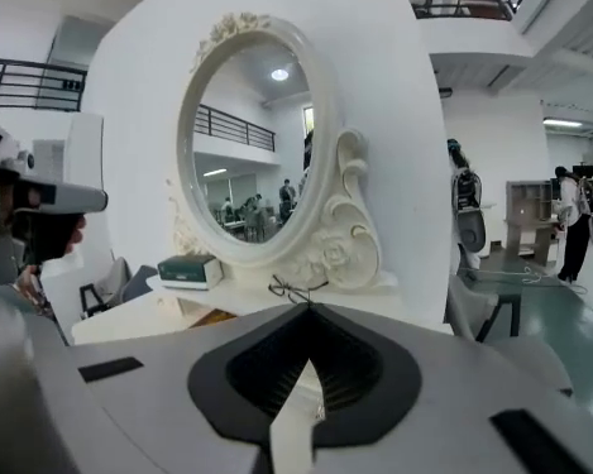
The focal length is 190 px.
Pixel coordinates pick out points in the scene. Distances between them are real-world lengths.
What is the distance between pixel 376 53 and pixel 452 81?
2.756 meters

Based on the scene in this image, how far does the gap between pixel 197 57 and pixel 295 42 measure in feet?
1.119

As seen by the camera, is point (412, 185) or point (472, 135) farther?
point (472, 135)

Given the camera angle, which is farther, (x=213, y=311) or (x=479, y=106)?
(x=479, y=106)

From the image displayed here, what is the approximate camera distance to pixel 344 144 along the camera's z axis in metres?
0.309

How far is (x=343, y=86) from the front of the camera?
302mm

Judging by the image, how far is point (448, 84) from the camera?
5.202ft

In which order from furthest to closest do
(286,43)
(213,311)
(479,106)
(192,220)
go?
(479,106), (192,220), (213,311), (286,43)

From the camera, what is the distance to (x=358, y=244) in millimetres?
352

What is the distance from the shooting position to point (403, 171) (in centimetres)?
31.0

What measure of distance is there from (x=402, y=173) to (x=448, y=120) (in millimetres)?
2874

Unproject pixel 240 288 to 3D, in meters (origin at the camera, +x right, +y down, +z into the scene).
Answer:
(-0.143, 0.134, 0.486)

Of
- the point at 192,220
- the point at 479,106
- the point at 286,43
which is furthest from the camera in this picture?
the point at 479,106

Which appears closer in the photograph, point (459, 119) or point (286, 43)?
point (286, 43)

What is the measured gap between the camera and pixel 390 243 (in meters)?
0.355

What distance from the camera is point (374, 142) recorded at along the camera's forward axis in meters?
0.314

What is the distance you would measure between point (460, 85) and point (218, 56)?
314.0 centimetres

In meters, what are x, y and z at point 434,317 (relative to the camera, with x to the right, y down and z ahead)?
(0.298, 0.190, 0.354)

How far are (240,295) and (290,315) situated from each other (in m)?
0.391

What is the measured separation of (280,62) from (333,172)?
0.310 metres

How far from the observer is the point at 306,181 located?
14.53 inches

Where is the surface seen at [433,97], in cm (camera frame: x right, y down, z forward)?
(25.8, -25.8, 24.9)

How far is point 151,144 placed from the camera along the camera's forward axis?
0.621m
